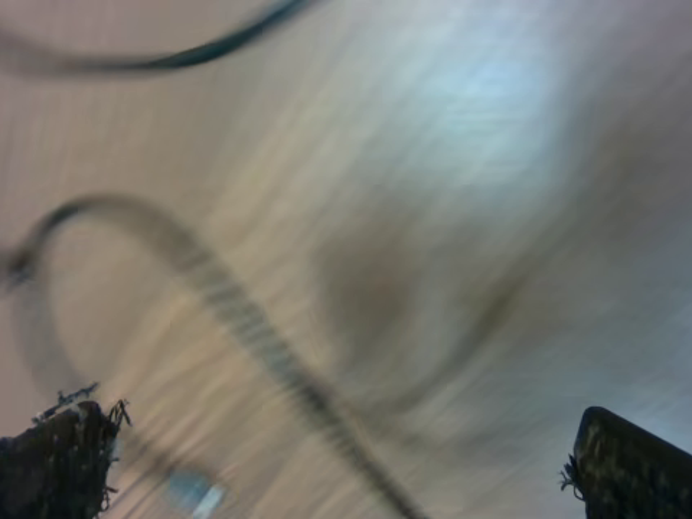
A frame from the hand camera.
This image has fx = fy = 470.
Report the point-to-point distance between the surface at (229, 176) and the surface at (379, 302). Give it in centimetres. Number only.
7.1
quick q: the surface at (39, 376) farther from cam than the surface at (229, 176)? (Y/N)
Y
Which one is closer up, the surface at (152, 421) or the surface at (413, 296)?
surface at (413, 296)
